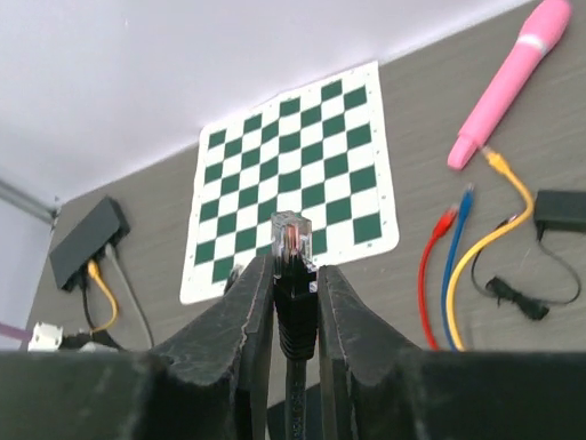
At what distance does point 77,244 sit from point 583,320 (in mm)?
788

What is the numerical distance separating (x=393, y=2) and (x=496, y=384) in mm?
723

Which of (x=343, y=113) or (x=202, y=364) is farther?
(x=343, y=113)

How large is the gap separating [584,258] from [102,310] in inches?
26.96

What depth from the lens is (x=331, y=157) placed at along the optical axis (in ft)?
2.27

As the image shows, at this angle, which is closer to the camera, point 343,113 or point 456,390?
point 456,390

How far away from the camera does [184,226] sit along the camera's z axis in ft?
2.59

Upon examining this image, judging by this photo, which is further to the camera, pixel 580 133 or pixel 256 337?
pixel 580 133

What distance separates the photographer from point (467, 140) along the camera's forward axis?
554 mm

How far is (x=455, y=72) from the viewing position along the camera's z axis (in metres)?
0.65

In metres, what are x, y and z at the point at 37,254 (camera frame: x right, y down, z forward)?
(-0.532, 0.071, 1.037)

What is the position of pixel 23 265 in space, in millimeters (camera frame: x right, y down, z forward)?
(-542, 92, 1004)

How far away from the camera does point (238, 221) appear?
730 mm

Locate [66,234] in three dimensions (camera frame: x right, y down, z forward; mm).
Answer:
(-415, 27, 915)

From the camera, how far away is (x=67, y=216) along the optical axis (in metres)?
1.00

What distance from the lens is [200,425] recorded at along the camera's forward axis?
50mm

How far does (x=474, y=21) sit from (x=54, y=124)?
2.306 ft

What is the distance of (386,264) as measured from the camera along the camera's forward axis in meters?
0.57

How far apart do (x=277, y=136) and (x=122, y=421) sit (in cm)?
74.9

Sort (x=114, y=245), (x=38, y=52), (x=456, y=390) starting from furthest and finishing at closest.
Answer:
(x=114, y=245) > (x=38, y=52) > (x=456, y=390)

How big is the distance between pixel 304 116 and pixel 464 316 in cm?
40.2

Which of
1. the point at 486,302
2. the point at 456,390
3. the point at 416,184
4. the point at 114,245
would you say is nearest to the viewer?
the point at 456,390

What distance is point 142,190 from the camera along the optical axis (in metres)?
0.90
